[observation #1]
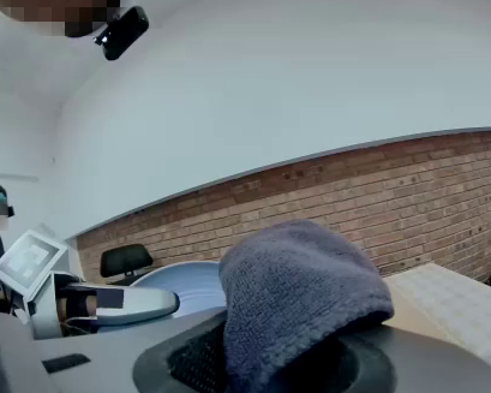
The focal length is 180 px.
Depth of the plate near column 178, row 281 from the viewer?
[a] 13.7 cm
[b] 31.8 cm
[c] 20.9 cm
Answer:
[c] 20.9 cm
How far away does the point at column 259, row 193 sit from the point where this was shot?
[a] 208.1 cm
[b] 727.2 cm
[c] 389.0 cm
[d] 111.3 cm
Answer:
[d] 111.3 cm
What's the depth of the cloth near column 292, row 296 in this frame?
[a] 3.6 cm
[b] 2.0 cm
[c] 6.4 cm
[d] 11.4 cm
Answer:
[c] 6.4 cm
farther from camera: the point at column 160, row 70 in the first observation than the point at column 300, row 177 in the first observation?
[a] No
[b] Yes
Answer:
[b] Yes
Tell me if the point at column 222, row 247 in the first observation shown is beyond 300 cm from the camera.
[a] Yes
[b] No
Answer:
[b] No
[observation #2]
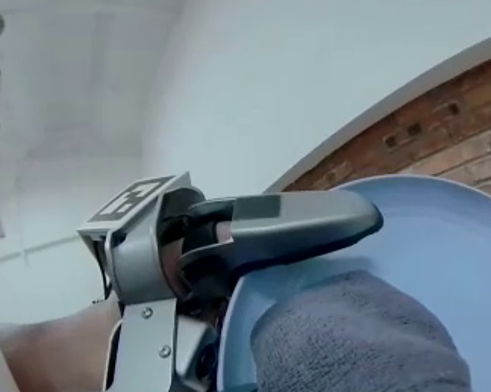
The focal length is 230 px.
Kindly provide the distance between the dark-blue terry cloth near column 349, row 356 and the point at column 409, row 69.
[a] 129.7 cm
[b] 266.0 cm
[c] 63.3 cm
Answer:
[c] 63.3 cm
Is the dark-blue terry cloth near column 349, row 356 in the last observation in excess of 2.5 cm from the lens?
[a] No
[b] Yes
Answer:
[b] Yes
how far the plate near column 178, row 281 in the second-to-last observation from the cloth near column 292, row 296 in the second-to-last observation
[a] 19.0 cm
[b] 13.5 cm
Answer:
[a] 19.0 cm
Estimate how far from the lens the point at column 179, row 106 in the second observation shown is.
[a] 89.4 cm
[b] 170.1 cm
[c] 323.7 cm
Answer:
[b] 170.1 cm
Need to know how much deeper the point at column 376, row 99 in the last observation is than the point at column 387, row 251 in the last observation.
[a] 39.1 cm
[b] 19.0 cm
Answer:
[a] 39.1 cm
